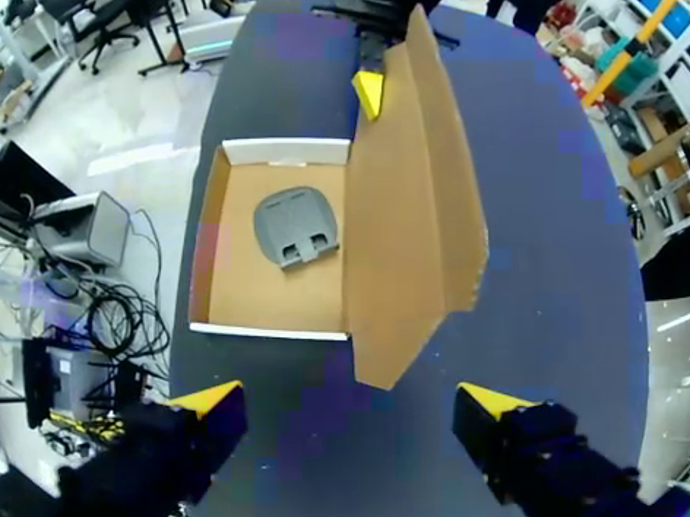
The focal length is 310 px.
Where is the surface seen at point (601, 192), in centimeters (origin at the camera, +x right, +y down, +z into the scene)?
(44.7, -12.2, 38.7)

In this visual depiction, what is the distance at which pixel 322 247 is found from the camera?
301mm

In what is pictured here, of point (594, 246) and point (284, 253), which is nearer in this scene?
point (284, 253)

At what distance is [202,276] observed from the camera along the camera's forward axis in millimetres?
283

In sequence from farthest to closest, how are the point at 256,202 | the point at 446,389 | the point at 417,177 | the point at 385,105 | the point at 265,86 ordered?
1. the point at 265,86
2. the point at 256,202
3. the point at 446,389
4. the point at 385,105
5. the point at 417,177

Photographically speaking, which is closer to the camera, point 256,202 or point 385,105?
point 385,105

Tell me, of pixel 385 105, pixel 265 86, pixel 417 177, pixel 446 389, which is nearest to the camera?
pixel 417 177

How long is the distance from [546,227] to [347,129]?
11.60 inches

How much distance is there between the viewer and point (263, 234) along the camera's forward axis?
298mm

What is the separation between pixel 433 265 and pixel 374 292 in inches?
3.20

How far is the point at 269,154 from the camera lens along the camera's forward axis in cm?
31.8

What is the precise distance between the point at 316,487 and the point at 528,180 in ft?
1.523

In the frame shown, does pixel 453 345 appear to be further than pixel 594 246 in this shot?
No

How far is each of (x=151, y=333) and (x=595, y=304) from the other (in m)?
1.174

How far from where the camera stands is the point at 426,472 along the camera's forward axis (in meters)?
0.254

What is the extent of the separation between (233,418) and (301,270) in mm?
221

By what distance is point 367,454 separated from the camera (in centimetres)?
25.7

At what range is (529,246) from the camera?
1.109ft

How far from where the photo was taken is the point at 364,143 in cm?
26.7

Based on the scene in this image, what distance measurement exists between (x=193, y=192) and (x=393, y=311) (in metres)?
0.284

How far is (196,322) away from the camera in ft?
0.865

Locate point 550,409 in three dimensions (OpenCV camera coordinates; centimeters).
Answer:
(6.0, 4.3, 6.6)

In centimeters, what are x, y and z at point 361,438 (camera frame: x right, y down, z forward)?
(1.6, 17.6, 26.2)
